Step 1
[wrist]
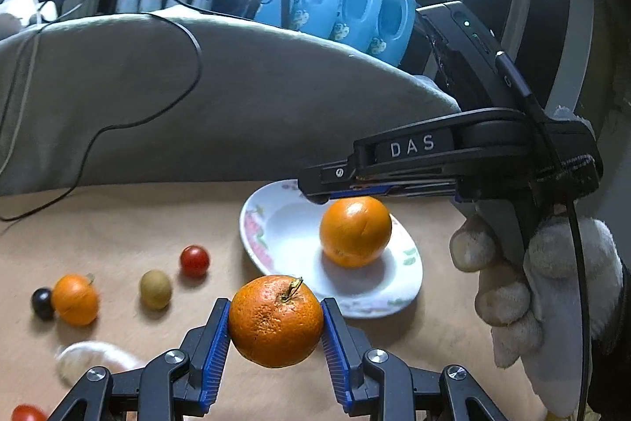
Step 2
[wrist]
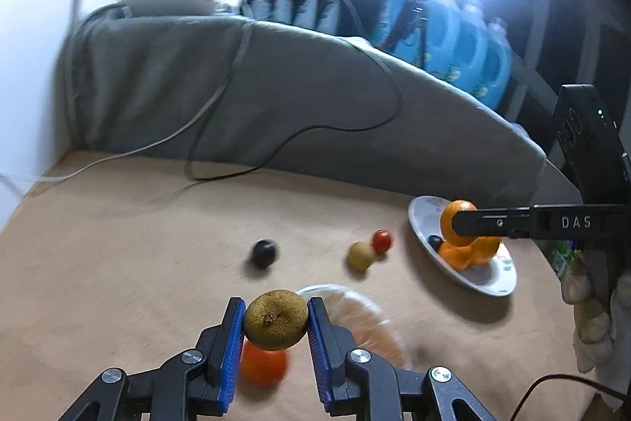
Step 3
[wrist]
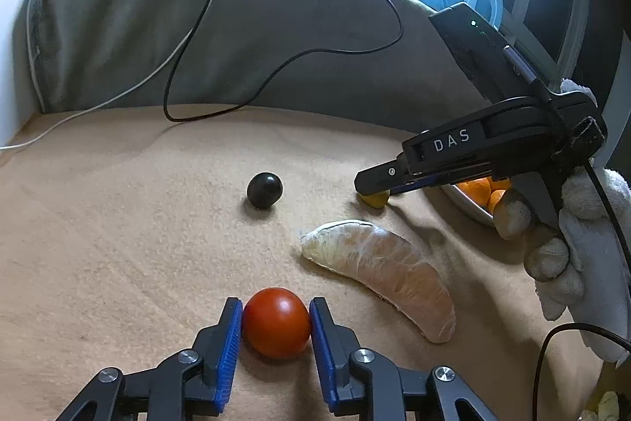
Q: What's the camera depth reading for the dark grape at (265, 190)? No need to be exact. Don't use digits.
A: One hundred seventy-one millimetres
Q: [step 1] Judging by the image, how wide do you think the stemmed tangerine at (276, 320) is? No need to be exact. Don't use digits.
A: Thirty-eight millimetres
